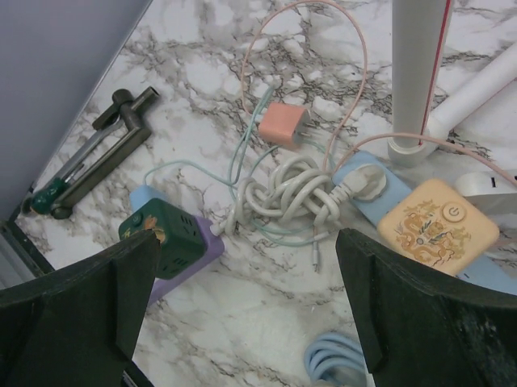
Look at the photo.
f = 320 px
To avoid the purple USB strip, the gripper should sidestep right.
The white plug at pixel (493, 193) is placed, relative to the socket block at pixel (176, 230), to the right in this shot.
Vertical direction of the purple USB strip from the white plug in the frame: down
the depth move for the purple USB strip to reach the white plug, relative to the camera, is closer
